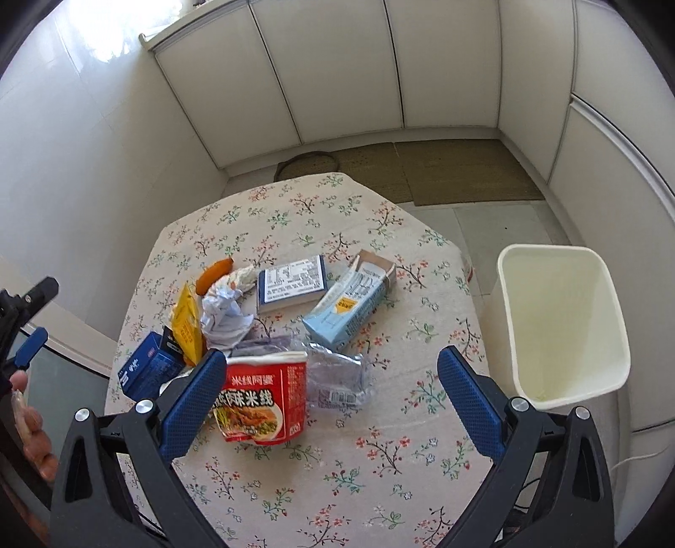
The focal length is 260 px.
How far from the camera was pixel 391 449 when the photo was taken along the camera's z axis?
21.9cm

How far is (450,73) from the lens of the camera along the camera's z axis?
0.615 meters

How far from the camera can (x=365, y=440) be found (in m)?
0.231

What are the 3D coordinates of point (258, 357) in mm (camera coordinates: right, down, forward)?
(-66, 71, 220)

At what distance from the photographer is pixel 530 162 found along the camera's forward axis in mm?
651

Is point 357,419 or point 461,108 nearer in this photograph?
point 357,419

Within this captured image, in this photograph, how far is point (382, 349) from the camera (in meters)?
0.280

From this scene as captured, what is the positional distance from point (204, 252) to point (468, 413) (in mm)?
458

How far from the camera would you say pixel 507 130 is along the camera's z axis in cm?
70.1

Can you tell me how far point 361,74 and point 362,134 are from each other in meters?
0.263

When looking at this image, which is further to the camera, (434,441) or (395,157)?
(395,157)

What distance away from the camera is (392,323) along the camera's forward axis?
0.963 ft

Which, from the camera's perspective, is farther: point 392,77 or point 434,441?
point 392,77

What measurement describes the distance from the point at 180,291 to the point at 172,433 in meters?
0.405

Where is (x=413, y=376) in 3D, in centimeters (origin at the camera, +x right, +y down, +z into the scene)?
(8.7, 10.4, 25.6)

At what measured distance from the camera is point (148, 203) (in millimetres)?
633

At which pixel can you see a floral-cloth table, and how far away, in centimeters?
[379,476], 20.6 centimeters

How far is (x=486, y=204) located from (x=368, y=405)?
2.322 feet
